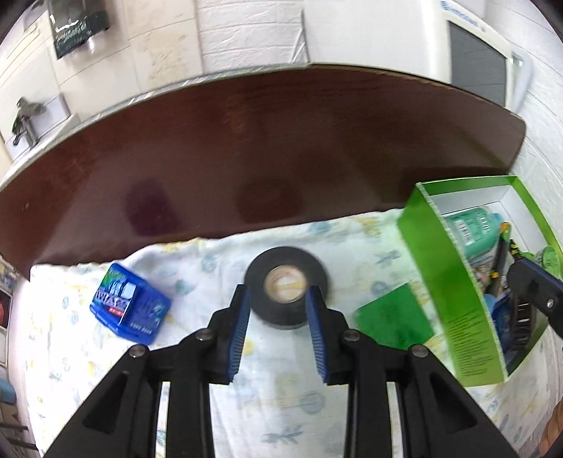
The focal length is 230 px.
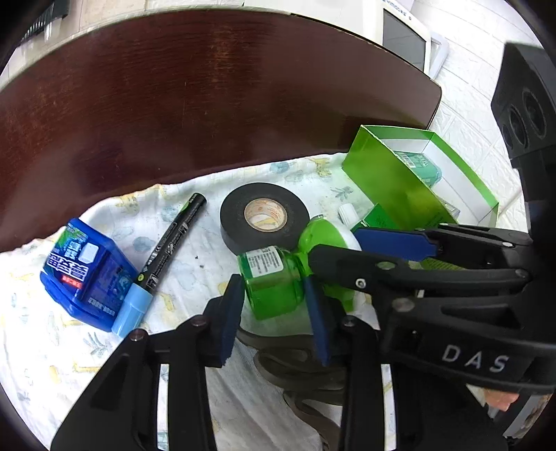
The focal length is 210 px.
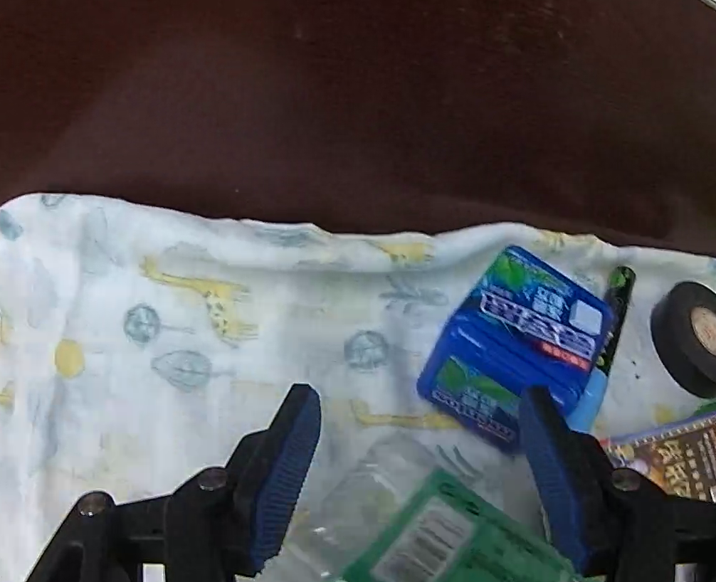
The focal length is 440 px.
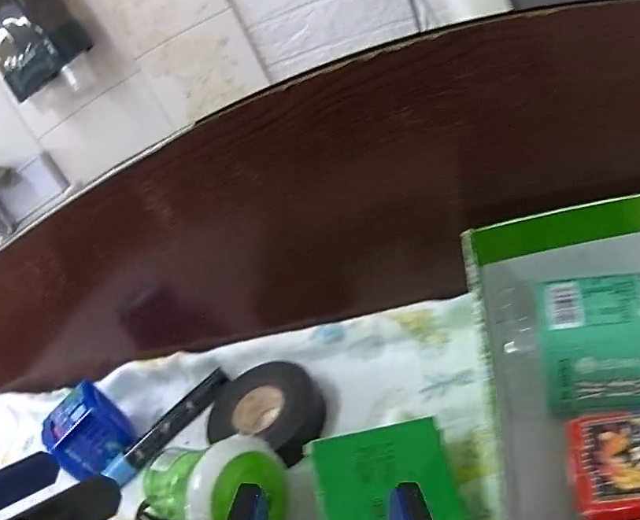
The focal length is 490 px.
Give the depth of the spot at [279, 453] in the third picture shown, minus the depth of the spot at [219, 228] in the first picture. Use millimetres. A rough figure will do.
-122 millimetres

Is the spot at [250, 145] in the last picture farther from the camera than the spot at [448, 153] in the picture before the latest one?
yes

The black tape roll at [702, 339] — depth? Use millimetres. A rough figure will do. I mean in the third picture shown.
195 millimetres

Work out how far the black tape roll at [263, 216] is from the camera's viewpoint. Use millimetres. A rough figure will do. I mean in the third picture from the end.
176 millimetres

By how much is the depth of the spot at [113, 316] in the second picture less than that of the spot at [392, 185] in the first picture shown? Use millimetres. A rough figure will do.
96 millimetres

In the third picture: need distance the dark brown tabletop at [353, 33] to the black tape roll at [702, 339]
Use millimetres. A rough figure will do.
244 millimetres

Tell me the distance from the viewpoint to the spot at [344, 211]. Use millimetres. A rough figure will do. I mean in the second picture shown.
215 millimetres

